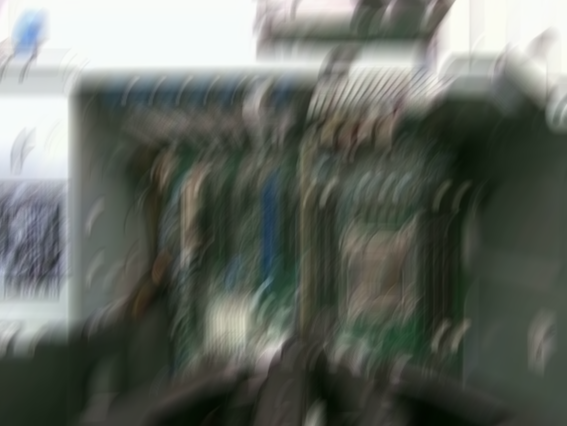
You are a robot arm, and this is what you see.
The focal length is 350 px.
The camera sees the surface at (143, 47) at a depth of 39.0 cm.
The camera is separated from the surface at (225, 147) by 37.2 cm.
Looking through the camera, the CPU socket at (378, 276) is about 36.7 cm away.
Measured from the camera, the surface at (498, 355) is 31.6 cm away.
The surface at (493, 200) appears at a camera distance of 32.8 cm.
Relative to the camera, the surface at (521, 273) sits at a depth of 28.6 cm.
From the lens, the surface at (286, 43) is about 34.0 cm away.
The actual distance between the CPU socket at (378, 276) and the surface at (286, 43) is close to 25.4 cm.
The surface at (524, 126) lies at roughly 27.1 cm from the camera.
